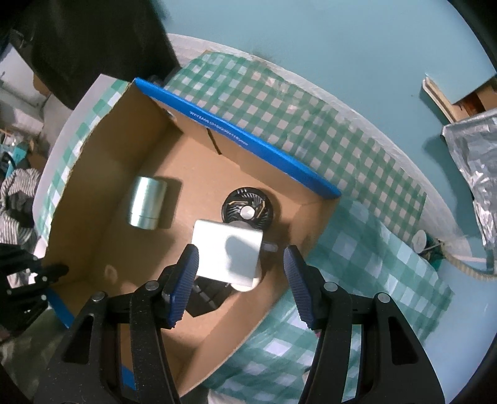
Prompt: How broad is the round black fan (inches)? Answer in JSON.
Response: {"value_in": 1.6}

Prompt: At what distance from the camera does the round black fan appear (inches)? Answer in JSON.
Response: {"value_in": 8.4}

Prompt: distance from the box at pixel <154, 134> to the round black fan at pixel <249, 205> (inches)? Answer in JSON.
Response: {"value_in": 6.4}

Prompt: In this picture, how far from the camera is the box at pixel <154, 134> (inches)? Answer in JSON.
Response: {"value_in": 9.2}

